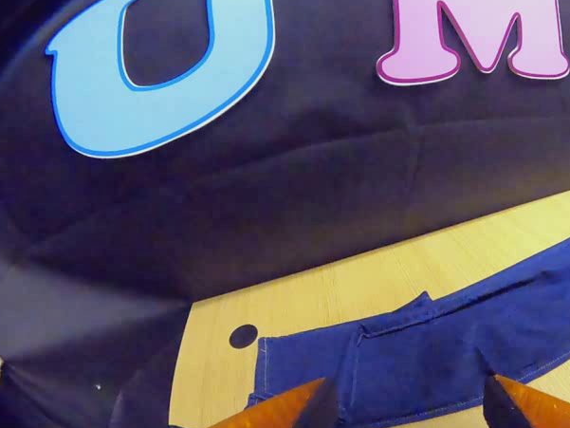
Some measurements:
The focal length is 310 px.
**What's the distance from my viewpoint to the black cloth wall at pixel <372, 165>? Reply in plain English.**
The black cloth wall at pixel <372, 165> is at a depth of 41.0 centimeters.

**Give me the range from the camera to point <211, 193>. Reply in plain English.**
Seen from the camera, point <211, 193> lies at a depth of 42.2 centimeters.

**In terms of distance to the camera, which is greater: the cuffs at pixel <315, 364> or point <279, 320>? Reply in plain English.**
Comparing the cuffs at pixel <315, 364> with point <279, 320>, the object at greater depth is point <279, 320>.

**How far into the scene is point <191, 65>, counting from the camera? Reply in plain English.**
The distance between the lens and point <191, 65> is 31.8 centimeters.

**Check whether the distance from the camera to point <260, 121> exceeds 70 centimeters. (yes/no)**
no

